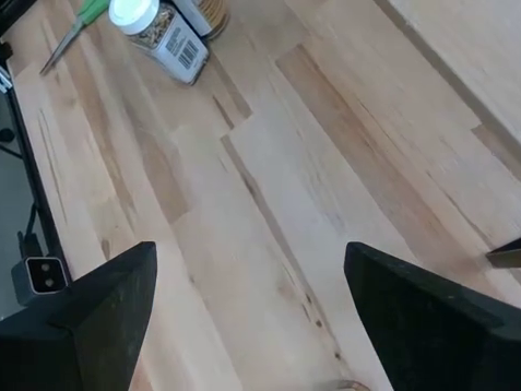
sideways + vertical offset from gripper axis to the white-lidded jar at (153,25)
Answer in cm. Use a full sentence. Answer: Aligning the claw with the white-lidded jar at (153,25) in gripper coordinates takes 6.8 centimetres left and 8.7 centimetres up.
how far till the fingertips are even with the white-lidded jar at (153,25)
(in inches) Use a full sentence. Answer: The along-axis distance from the fingertips to the white-lidded jar at (153,25) works out to 9.5 inches.
